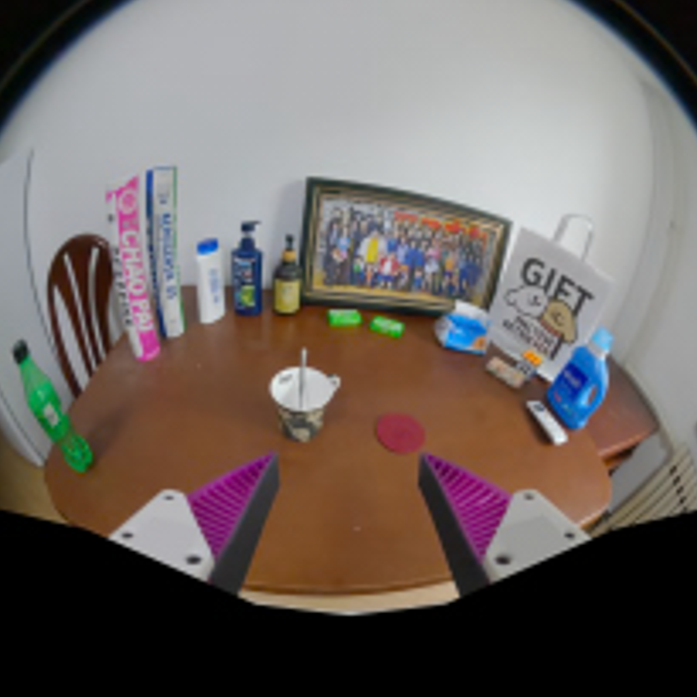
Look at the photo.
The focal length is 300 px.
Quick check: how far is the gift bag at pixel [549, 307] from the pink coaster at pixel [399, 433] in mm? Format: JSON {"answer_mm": 524}
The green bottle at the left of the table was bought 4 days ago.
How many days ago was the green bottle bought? 4 days ago
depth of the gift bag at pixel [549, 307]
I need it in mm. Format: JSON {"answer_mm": 648}
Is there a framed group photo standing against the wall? Yes, a framed photo of a group of people is at the back of the table.
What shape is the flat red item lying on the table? Round, like a disc
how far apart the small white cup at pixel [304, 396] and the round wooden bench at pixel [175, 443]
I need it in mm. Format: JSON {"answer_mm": 242}
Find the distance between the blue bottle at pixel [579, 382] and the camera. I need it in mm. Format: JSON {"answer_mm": 536}
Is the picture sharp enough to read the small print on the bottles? No, the image is too soft and low in resolution to read the small print.
